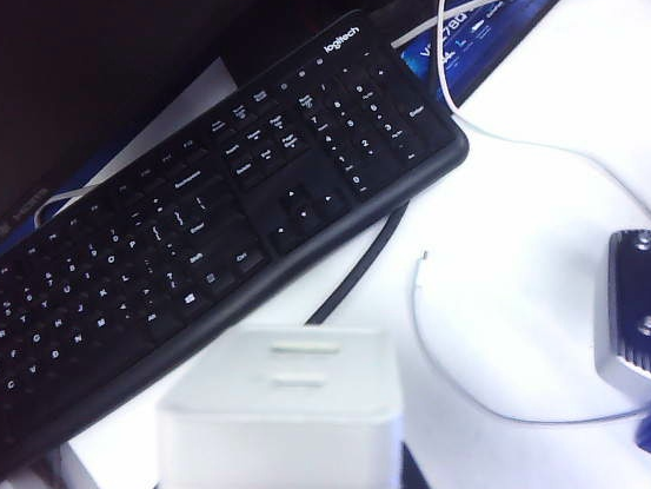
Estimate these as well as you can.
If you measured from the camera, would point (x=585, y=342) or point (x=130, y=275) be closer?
That would be point (x=585, y=342).

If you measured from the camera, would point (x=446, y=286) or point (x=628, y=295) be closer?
That would be point (x=628, y=295).

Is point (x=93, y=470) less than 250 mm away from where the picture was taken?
Nope.

